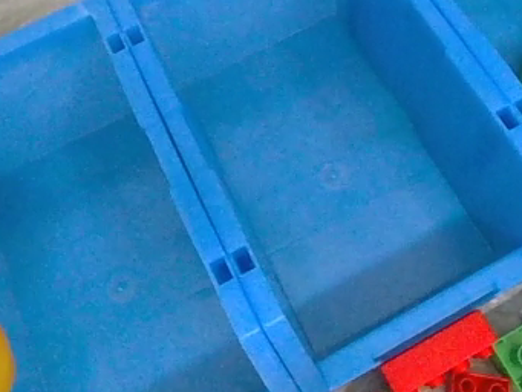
**Determine whether the gripper lies to the right or left of the bright blue three-compartment plastic tray located at (189,221) in image coordinates.**
right

**Quick one: in the image, is the red lego located at (447,351) down or up from the bright blue three-compartment plastic tray located at (189,221)?**
down

**How should the gripper move sideways to line up with the red lego located at (447,351): to the left or to the right?**
right

